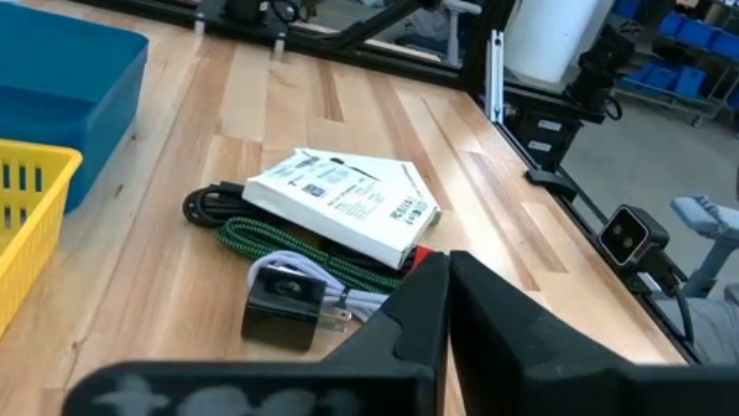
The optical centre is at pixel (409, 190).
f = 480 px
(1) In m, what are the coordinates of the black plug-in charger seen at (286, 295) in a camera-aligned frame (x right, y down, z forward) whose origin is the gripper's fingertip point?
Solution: (-0.075, 0.037, 0.143)
